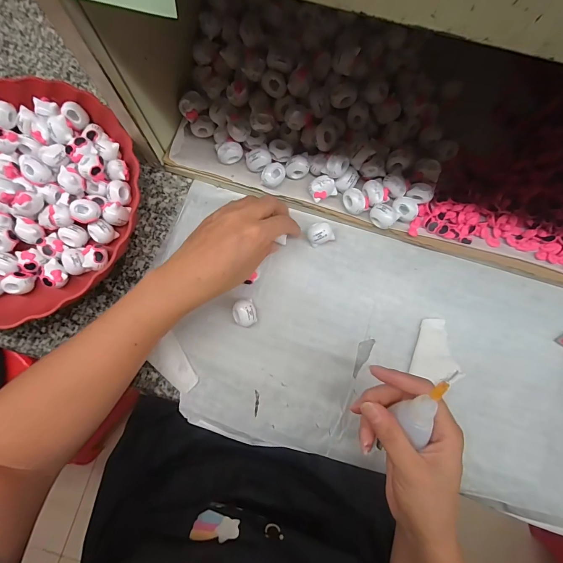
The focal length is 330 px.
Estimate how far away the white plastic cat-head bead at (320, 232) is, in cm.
32.7
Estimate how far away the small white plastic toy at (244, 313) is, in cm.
31.2
